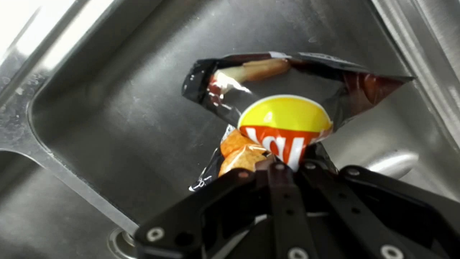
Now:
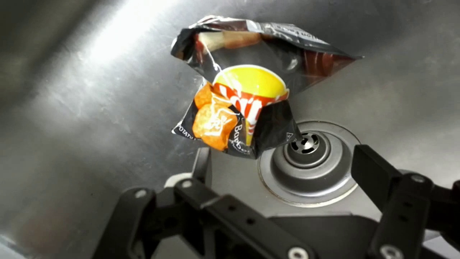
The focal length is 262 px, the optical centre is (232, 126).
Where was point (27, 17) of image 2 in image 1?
[105, 61]
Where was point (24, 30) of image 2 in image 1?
[102, 68]
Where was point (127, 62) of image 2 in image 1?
[161, 85]
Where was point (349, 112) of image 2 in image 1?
hidden
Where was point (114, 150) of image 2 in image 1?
[150, 144]
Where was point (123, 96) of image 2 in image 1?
[158, 107]
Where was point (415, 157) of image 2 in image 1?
[349, 141]
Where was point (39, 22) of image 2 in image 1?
[111, 63]
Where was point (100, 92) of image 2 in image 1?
[143, 105]
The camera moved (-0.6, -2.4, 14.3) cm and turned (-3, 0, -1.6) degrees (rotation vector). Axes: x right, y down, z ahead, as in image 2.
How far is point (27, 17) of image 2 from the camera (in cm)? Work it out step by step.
In image 1: (105, 61)
Lens distortion: small
With the camera's turn undone = (105, 61) rotated by (3, 0, 1.6) degrees = (105, 43)
Disparity in x = 105 - 27 = 78 px
Pixels from centre = 105 - 232 = -127 px
Depth = (focal length · move right - pixels from centre · move ahead) / disparity = (262 · (-0.6) - (-127) · 14.3) / 78 = (-157.2 - (-1816.1)) / 78 = 1658.9 / 78 = 21.3 cm
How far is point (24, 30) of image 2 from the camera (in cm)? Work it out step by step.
In image 1: (102, 68)
Lens distortion: small
With the camera's turn undone = (102, 68) rotated by (3, 0, 1.6) degrees = (102, 50)
Disparity in x = 102 - 24 = 78 px
Pixels from centre = 102 - 232 = -130 px
Depth = (focal length · move right - pixels from centre · move ahead) / disparity = (262 · (-0.6) - (-130) · 14.3) / 78 = (-157.2 - (-1859)) / 78 = 1701.8 / 78 = 21.8 cm
